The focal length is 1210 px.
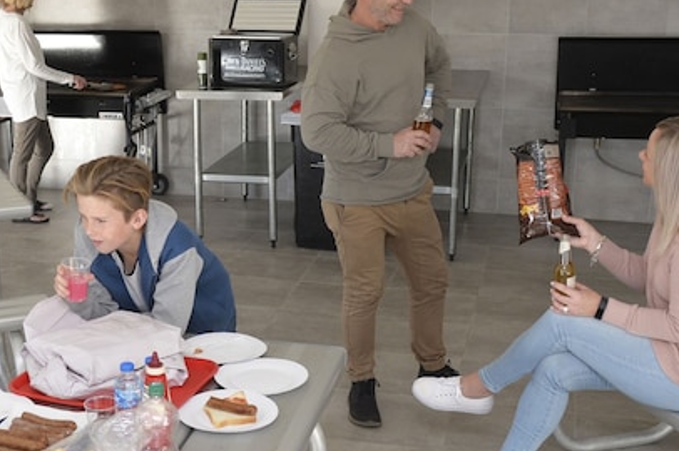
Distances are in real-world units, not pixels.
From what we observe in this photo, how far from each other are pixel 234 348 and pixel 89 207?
1.71 ft

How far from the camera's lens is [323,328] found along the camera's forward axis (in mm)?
5459

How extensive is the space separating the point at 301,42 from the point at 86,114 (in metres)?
1.37

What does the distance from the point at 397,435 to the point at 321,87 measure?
1.26 meters

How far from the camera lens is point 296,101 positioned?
681 centimetres

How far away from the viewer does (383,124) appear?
14.1 feet

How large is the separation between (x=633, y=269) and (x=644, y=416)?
0.93 meters

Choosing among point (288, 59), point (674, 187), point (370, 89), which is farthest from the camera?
point (288, 59)

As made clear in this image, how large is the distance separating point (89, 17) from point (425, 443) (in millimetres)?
4529

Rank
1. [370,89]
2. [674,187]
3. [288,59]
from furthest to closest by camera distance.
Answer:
[288,59], [370,89], [674,187]

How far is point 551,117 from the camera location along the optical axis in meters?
7.32

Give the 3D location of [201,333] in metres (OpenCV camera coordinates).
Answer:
(-0.39, 0.31, 3.44)

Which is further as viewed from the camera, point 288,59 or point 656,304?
point 288,59

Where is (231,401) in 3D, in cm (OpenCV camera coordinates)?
(-24, 40, 272)

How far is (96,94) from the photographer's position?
7.27m

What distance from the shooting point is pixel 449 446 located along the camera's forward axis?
4.30 metres

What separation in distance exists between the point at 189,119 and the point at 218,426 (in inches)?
212

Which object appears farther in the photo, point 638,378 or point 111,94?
point 111,94

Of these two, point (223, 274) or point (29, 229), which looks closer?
point (223, 274)

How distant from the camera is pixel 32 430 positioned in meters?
2.51

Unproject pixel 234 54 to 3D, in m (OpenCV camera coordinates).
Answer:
(-0.59, -0.97, 6.83)

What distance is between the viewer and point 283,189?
7874 millimetres

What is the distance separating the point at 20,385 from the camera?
2.83 meters
